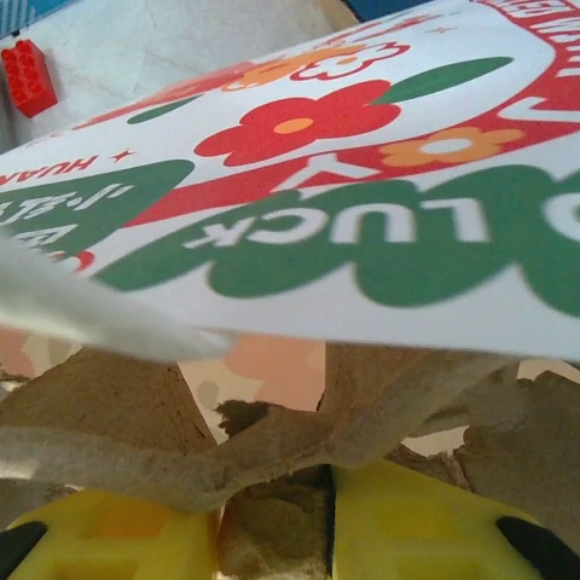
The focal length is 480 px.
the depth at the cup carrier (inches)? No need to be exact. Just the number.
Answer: 3
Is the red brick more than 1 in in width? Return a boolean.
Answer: true
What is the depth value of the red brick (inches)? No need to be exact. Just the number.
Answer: 16
